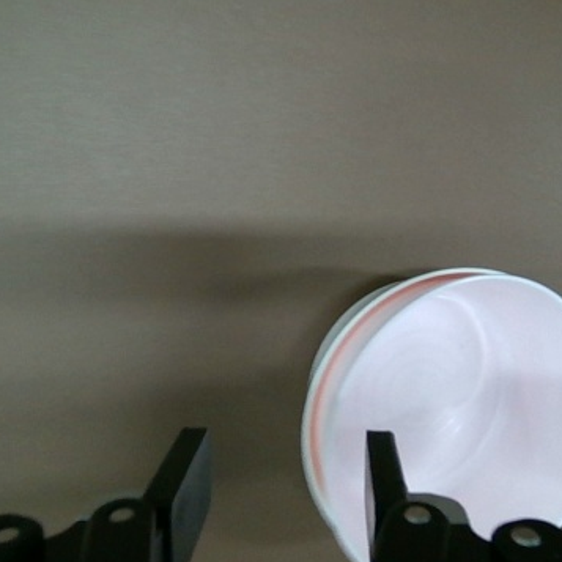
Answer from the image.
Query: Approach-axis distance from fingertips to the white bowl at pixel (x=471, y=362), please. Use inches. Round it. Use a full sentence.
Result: Measured along the approach axis, the fingertips are short of the white bowl at pixel (x=471, y=362) by 4 inches.
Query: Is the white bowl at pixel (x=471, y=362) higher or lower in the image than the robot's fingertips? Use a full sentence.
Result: In the image, the white bowl at pixel (x=471, y=362) appears higher than the robot's fingertips.
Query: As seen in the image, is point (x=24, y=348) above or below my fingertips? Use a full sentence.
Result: Point (x=24, y=348) appears above the fingertips in the image.
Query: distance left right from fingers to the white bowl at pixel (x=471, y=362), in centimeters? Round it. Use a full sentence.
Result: The horizontal offset in the image from the tool tip to the white bowl at pixel (x=471, y=362) is 8 centimeters to the right.
